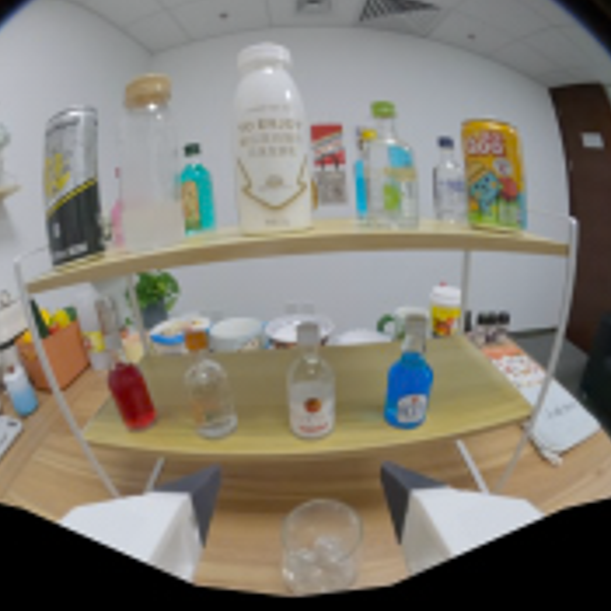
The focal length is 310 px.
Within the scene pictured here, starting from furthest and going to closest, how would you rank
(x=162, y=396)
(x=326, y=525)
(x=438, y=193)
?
(x=162, y=396) → (x=438, y=193) → (x=326, y=525)

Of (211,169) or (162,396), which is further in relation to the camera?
(211,169)

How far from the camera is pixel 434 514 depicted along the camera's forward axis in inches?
2.69

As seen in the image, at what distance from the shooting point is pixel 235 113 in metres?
0.170

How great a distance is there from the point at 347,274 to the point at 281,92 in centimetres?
195.5

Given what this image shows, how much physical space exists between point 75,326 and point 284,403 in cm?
66.8

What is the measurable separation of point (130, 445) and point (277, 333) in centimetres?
46.1

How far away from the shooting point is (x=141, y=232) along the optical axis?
18.9 cm

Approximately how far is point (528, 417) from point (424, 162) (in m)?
2.052

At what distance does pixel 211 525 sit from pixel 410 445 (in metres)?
0.268

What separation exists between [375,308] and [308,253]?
2.064 m

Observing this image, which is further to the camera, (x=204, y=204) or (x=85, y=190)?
(x=204, y=204)

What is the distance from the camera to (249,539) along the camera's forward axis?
27.9cm

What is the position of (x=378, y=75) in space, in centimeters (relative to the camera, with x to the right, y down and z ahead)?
(53.2, -164.0, 163.4)

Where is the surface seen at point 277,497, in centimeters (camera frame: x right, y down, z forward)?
(-3.5, 25.3, 34.5)

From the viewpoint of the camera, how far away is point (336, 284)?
83.20 inches

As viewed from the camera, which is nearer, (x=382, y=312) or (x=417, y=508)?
(x=417, y=508)

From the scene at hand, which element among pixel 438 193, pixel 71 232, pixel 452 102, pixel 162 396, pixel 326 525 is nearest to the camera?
pixel 71 232

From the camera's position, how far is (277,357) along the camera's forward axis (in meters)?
0.394

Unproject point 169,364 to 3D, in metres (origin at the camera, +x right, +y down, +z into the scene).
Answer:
(-0.187, 0.080, 0.386)

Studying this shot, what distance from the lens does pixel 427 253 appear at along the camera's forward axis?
2.055 meters

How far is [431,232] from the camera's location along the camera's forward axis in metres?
0.183

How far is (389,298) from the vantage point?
85.01 inches
